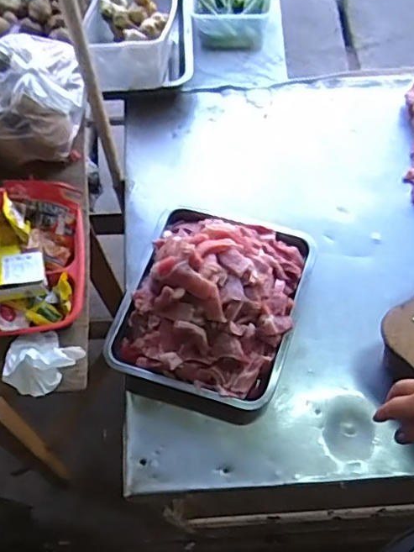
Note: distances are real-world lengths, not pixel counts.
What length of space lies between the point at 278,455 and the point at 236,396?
103mm

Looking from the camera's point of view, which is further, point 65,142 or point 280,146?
point 280,146

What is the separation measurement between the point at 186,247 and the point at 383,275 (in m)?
0.34

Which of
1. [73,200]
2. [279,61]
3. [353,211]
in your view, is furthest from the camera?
[279,61]

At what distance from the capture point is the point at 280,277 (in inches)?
32.40

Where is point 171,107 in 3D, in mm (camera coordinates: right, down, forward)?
(-64, -303, 1077)

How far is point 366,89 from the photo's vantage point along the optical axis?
1.10 meters

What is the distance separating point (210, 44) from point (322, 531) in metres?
1.12

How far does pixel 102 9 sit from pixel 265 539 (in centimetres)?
121.4

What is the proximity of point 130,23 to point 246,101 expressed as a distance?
0.817ft

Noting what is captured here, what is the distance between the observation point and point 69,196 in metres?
0.74

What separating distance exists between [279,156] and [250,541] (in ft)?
3.02

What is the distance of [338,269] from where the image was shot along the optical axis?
0.89 meters

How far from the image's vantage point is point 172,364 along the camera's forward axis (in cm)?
75.3

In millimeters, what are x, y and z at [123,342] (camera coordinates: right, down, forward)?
(-125, 101, 804)

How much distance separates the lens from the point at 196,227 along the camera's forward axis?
2.956 ft

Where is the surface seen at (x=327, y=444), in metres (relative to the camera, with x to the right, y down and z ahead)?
(0.172, 0.240, 0.738)

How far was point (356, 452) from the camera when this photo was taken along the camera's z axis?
73.0 centimetres

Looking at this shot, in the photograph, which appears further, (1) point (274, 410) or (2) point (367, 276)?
(2) point (367, 276)

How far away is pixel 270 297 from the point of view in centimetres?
78.0

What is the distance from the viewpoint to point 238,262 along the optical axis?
2.480 ft

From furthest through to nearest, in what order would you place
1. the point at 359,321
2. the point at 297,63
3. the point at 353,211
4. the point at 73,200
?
the point at 297,63 → the point at 353,211 → the point at 359,321 → the point at 73,200

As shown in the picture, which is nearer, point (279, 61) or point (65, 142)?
point (65, 142)
